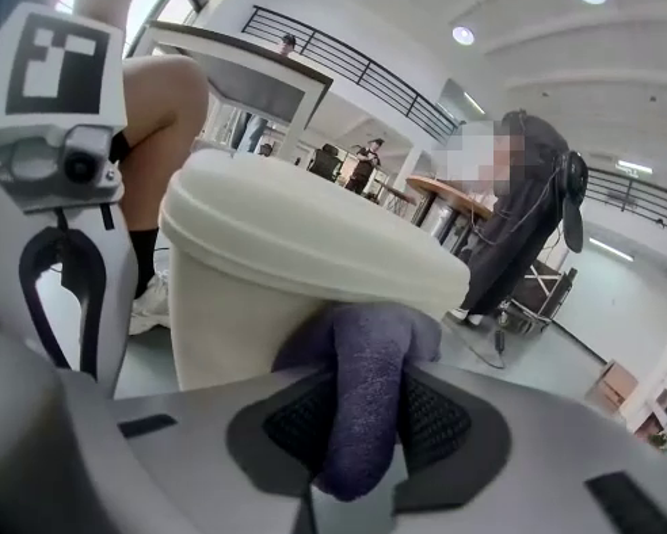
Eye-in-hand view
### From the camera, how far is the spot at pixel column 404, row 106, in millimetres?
Approx. 4144 mm.

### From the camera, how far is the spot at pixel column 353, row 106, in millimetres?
Approx. 4046 mm.

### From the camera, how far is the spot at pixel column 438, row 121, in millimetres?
Approx. 4396 mm.

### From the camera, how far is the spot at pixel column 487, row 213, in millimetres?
Approx. 1077 mm.

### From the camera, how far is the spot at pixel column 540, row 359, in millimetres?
Approx. 1026 mm.

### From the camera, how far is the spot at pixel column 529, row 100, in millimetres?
Approx. 3199 mm.

